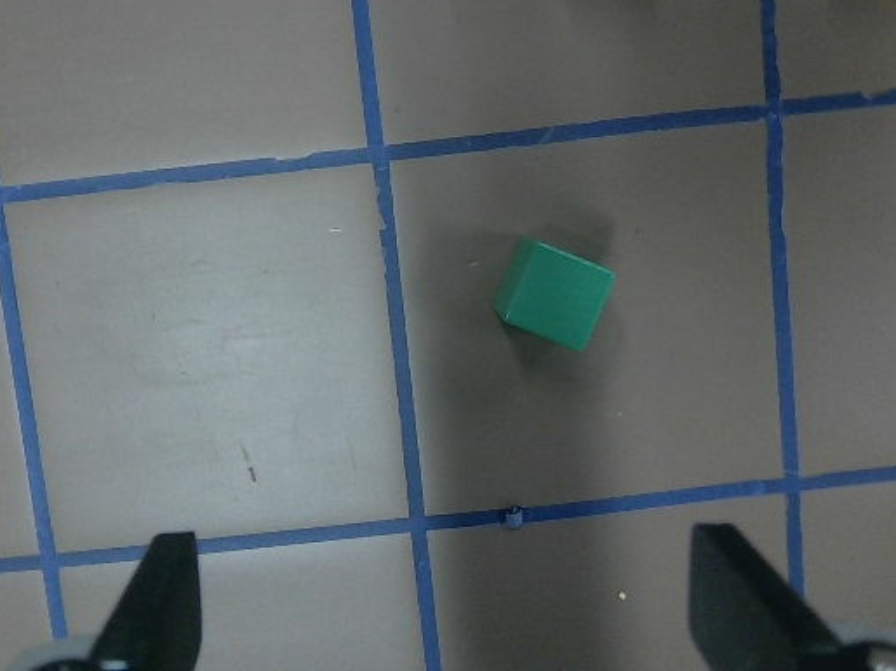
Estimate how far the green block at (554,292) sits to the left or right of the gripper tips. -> 0.085 meters right
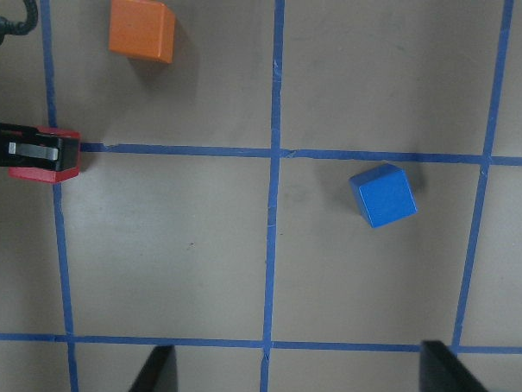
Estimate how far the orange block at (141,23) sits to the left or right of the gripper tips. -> 0.127 meters left
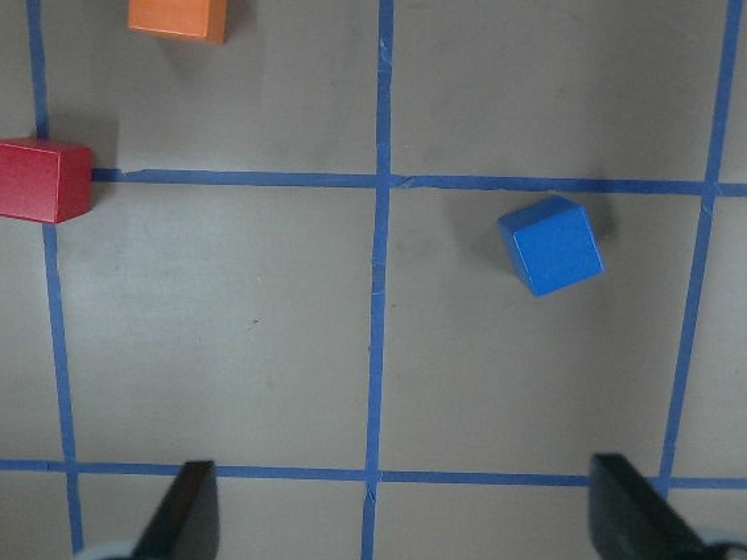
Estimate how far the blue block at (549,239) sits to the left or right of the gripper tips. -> 0.116 meters right
